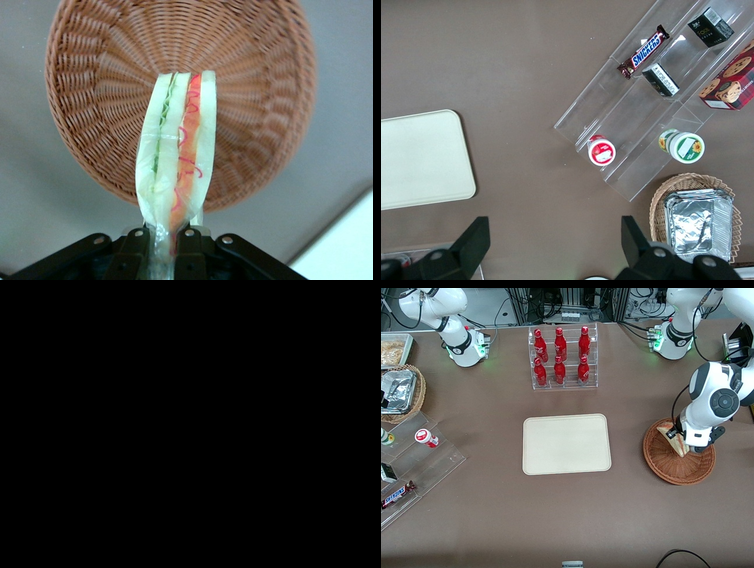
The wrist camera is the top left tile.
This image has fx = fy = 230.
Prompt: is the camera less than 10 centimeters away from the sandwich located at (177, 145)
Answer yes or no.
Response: no

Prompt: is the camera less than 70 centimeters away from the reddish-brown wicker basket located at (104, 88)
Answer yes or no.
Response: yes

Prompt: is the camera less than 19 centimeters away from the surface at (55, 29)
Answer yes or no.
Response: no

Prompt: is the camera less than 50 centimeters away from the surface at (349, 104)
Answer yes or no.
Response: yes

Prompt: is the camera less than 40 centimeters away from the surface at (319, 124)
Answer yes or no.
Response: yes

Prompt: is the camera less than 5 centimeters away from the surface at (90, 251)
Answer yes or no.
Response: no

